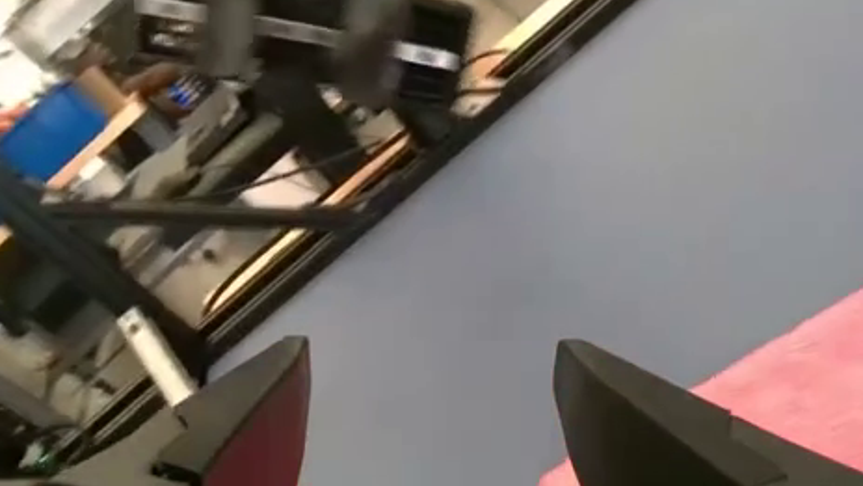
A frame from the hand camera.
side offset from the jaws to the towel at [837, 391] (inches; use signs: + is right):
+7
the towel at [837, 391] axial distance ahead of gripper (inches):
5
